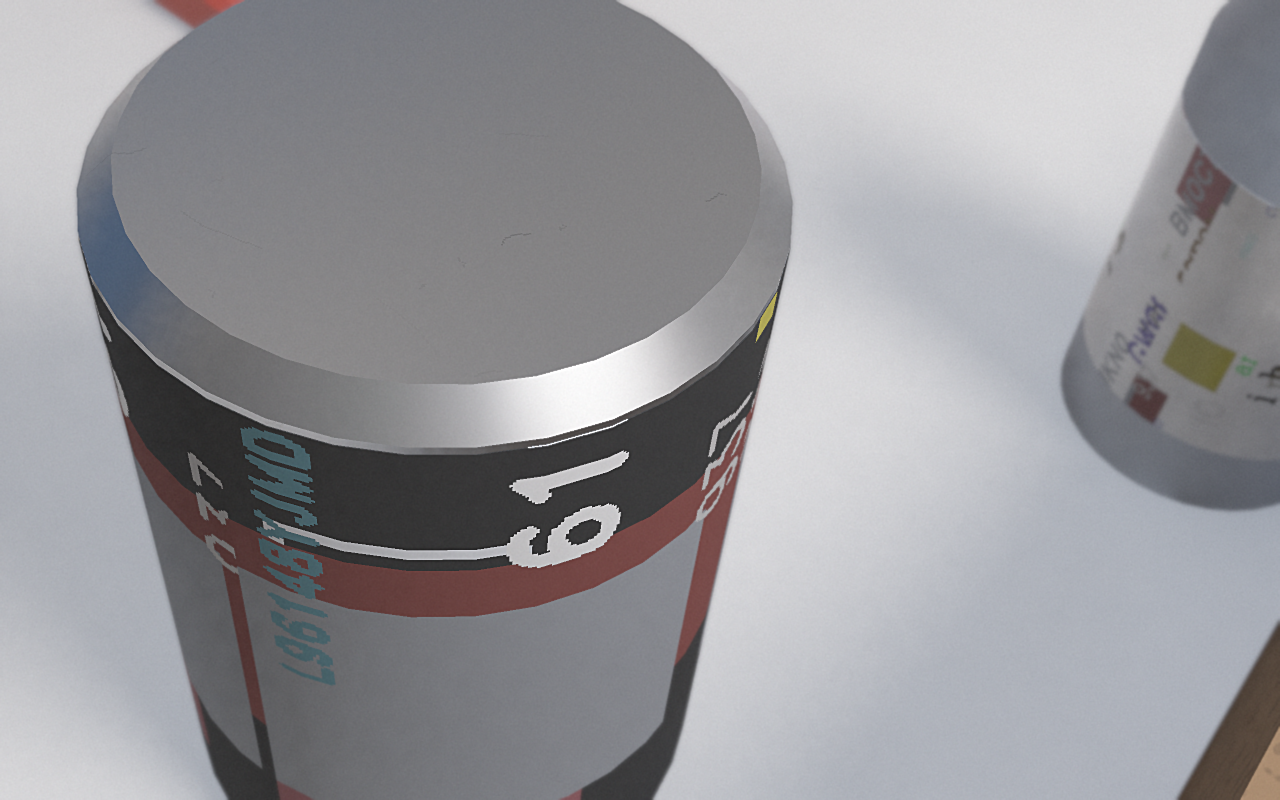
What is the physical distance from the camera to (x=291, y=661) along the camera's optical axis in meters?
0.170

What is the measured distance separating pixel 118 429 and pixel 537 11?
133 millimetres

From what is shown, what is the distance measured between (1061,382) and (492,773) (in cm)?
15.6

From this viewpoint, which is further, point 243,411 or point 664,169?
point 664,169

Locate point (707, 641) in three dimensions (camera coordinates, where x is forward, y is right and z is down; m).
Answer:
(0.252, 0.011, 0.039)

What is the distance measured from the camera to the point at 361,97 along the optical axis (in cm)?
16.3

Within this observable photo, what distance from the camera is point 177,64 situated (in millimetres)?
163

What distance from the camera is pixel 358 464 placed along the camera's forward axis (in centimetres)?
14.0

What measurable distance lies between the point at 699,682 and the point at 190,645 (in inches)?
3.44

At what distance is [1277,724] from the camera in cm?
16.6

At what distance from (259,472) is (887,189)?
0.212m

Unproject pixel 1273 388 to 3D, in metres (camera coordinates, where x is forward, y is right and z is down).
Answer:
(0.255, 0.105, -0.002)

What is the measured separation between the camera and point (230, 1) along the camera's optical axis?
33.0 centimetres

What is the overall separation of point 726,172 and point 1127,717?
136 millimetres

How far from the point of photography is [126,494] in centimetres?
26.1

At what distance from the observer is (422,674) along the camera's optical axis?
16.7 cm

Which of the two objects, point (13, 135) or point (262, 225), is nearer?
point (262, 225)

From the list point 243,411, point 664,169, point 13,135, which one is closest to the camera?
point 243,411

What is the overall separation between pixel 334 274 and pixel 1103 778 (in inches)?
6.19

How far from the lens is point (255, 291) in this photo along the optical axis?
14.3cm

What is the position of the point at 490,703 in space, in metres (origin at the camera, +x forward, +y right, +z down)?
(0.173, -0.017, 0.034)

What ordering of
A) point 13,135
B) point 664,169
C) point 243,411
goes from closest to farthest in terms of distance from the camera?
point 243,411 → point 664,169 → point 13,135
